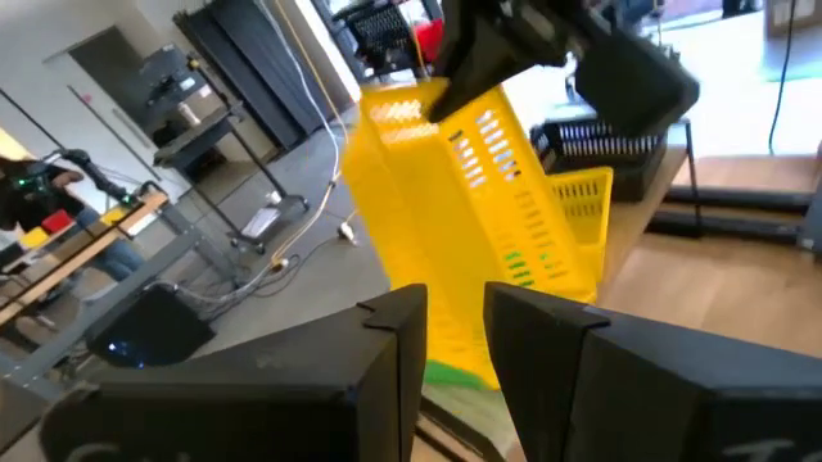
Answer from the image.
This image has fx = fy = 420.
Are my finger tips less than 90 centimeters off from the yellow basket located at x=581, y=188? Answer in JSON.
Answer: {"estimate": true}
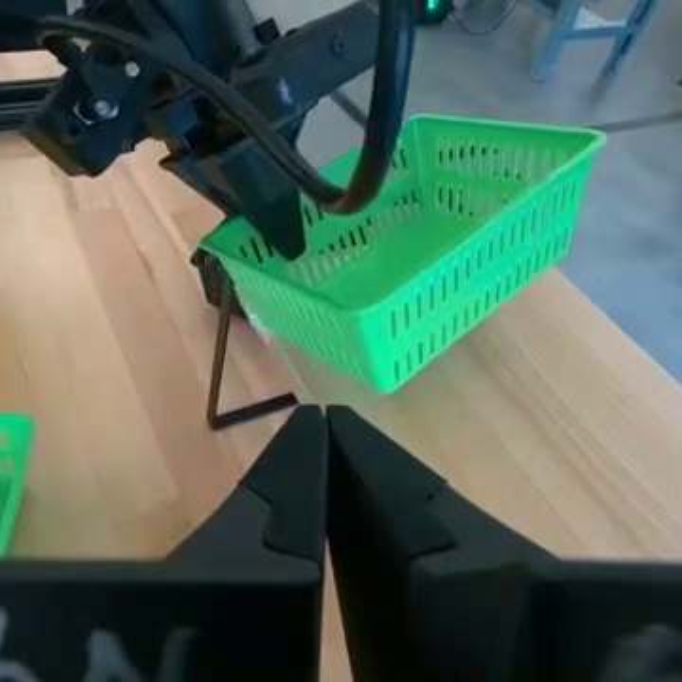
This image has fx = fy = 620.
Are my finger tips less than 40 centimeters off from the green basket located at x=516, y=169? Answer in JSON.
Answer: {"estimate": true}
